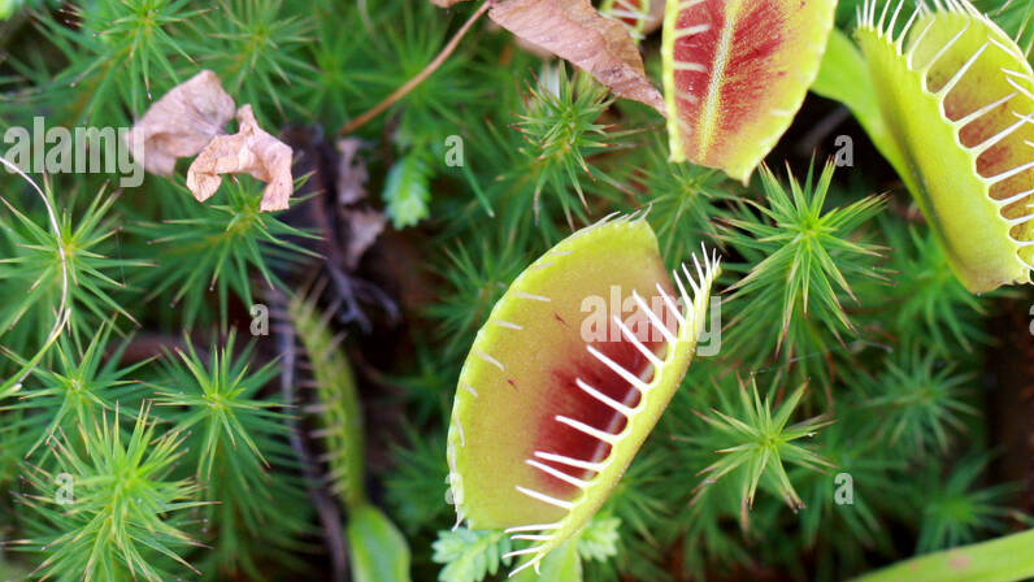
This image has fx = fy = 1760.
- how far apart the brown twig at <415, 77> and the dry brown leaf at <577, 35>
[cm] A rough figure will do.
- approx. 2 cm
